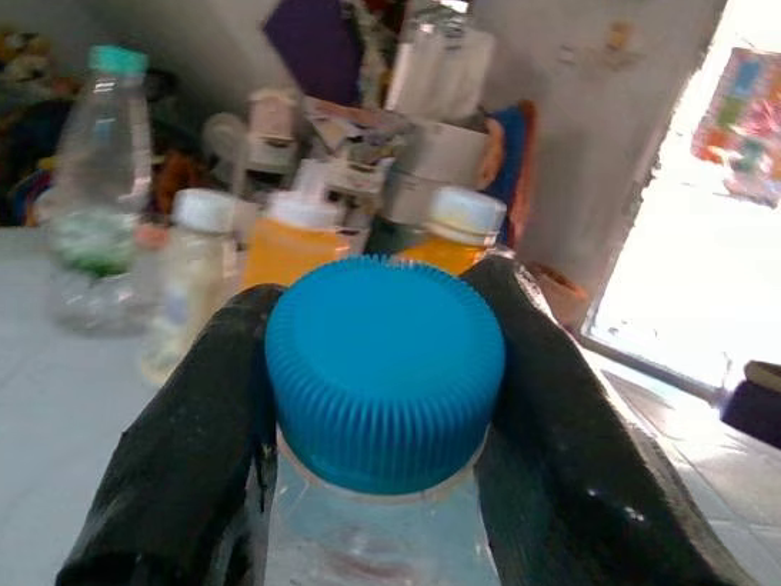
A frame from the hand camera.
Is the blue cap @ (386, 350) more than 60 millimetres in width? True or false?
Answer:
False
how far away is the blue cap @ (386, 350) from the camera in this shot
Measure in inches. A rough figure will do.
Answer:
About 3 inches
